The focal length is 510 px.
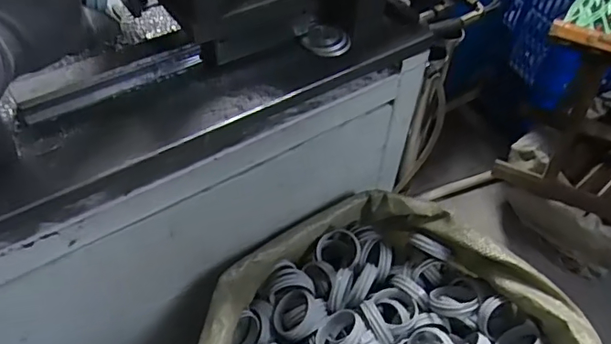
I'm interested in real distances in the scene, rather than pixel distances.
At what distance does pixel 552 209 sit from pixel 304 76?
2.154 feet

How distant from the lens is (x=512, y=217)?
1.087 m

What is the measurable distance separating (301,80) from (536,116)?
803mm

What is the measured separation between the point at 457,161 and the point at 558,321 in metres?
0.699

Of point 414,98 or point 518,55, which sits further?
point 518,55

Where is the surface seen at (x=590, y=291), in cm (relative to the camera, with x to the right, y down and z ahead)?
(54.3, 22.8, 97.9)

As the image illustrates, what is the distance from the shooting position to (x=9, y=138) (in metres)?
0.430

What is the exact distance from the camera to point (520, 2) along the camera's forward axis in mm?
1085

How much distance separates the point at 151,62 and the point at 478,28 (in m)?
0.883

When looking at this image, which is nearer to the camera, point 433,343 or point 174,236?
point 174,236

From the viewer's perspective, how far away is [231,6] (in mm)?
460

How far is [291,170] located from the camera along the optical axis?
0.572 meters

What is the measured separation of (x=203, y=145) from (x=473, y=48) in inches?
34.63

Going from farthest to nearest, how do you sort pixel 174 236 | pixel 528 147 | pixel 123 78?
1. pixel 528 147
2. pixel 174 236
3. pixel 123 78

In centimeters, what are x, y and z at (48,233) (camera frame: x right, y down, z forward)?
(-21.4, 5.1, 42.7)

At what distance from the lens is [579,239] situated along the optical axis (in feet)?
3.116

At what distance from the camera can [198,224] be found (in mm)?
536

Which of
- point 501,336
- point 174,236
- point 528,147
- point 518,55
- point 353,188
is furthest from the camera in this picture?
point 518,55

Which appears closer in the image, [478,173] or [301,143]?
[301,143]

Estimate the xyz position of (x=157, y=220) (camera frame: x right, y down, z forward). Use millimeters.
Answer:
(-144, 47, 500)

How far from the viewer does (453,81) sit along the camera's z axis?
119.2cm

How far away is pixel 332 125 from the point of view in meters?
0.564

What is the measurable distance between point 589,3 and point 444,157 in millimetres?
478
